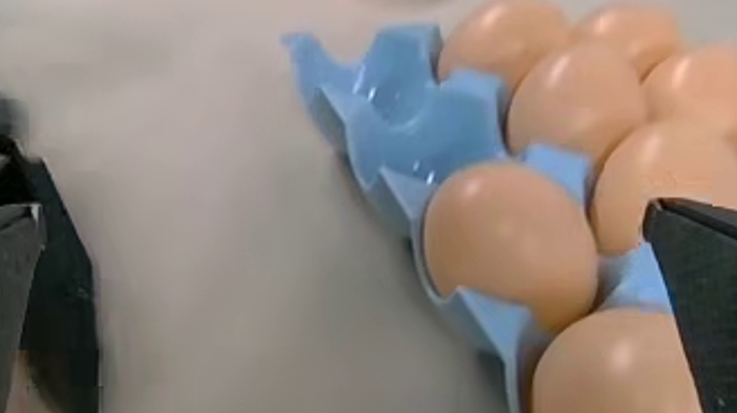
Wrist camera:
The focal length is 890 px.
<question>Do you know how wide the egg seen at [504, 232] is?</question>
<answer>Something like 4.4 cm.</answer>
<question>Give me the range from the camera to the egg seen at [504, 232].</question>
<answer>22.3 cm.</answer>
